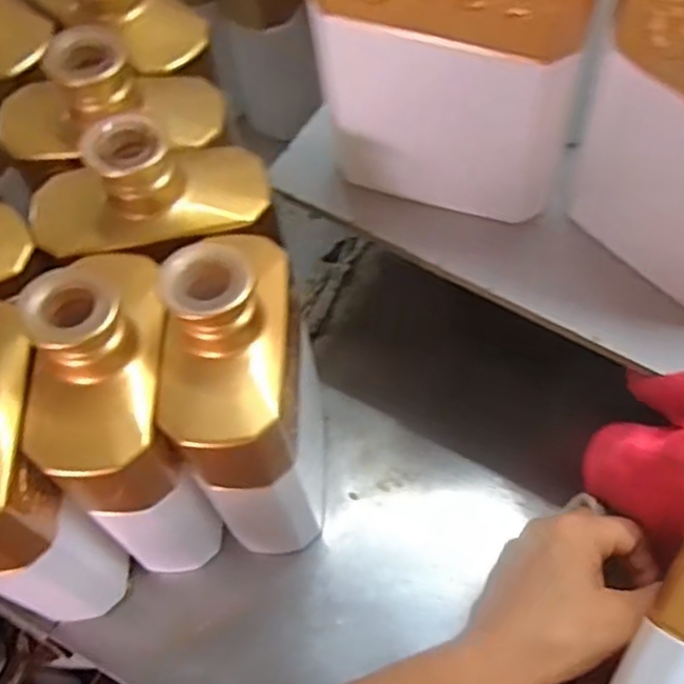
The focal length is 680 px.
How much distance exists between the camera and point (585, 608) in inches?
10.49

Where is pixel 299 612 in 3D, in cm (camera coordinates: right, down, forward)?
(-2.4, 15.7, 37.2)

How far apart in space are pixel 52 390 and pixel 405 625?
0.213m

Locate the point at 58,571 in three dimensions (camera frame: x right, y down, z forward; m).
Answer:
(-0.153, 0.129, 0.373)

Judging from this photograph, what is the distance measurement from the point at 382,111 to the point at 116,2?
6.87 inches

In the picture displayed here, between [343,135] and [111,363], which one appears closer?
[111,363]

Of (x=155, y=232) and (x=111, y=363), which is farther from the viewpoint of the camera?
(x=155, y=232)

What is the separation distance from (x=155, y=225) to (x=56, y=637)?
23.3cm

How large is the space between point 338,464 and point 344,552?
5.7cm

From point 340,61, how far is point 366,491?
0.222 m

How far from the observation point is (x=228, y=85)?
1.803 feet

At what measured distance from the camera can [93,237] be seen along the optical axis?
355mm

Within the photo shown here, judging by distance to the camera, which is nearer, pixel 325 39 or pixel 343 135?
pixel 325 39

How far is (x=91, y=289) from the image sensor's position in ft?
0.965

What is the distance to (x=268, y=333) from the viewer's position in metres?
0.308

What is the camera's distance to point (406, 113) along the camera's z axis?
13.16 inches

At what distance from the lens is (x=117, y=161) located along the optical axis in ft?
1.113

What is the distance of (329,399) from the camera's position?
44.5 cm

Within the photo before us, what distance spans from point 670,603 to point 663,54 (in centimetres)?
20.5

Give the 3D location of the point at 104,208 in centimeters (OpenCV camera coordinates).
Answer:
(-10.7, -5.5, 35.4)

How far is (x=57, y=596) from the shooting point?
37.6 cm
